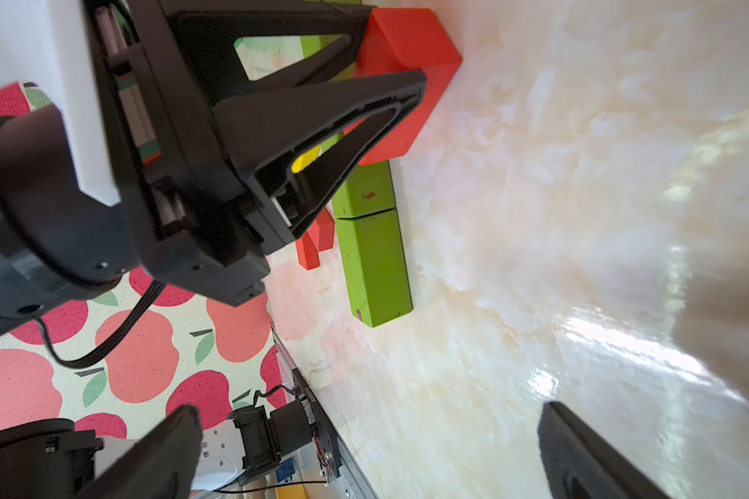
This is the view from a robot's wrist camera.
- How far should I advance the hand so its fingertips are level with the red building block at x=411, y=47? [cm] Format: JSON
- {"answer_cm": 8.7}
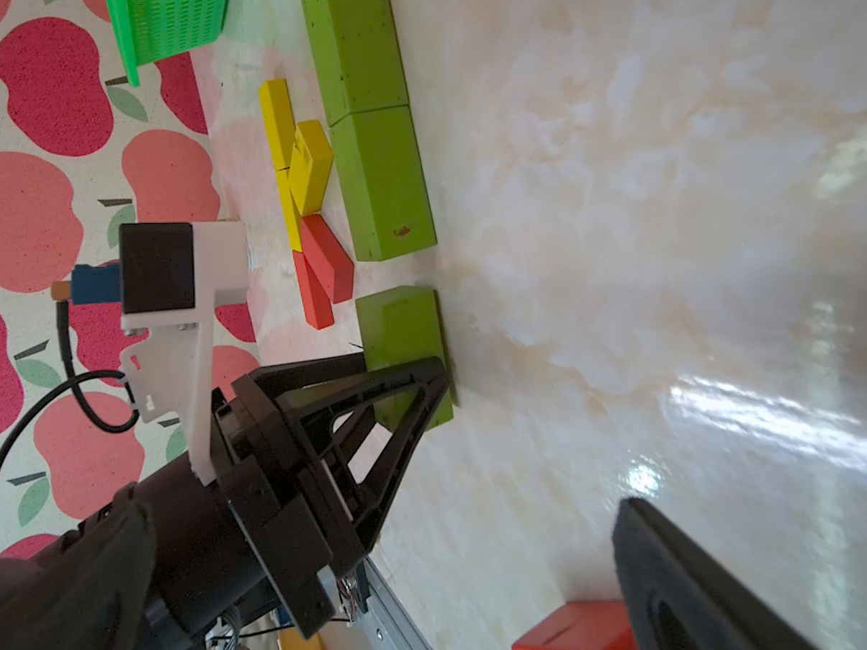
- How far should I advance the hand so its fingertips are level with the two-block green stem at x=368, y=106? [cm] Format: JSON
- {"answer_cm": 15.0}
